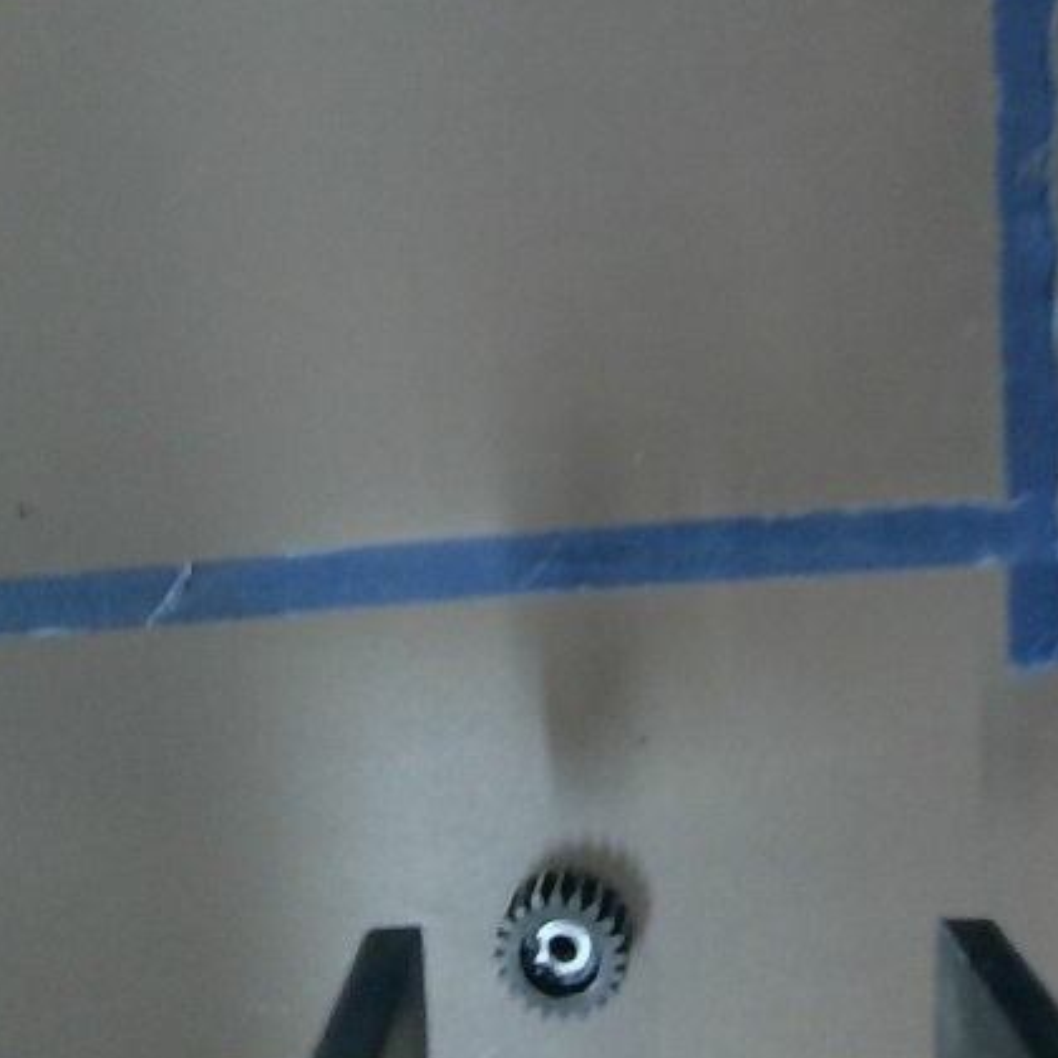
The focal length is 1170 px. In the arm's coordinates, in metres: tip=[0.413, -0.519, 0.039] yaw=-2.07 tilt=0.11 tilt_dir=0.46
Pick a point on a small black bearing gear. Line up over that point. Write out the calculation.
Small black bearing gear: pixel (565, 930)
Spot straight below the gripper: (680, 893)
Offset right in the picture ≈ -0.019 m
Offset up in the picture ≈ -0.006 m
Picture right, in the arm's axes = (cos(yaw), sin(yaw)) = (cos(-2.07), sin(-2.07)) = (-0.479, -0.878)
Picture up, in the arm's axes = (-sin(yaw), cos(yaw)) = (0.878, -0.479)
Move = offset right · picture right + offset up · picture up = -0.019 · (-0.479, -0.878) + (-0.006) · (0.878, -0.479) = (0.004, 0.020) m
Goal = tip + move = (0.413, -0.519) + (0.004, 0.020) = (0.417, -0.499) m
Distance to move = √(0.004² + 0.020²) = 0.02040 m
Already lined up (within 0.02 m)? 0.02040 ≥ 0.02, so no
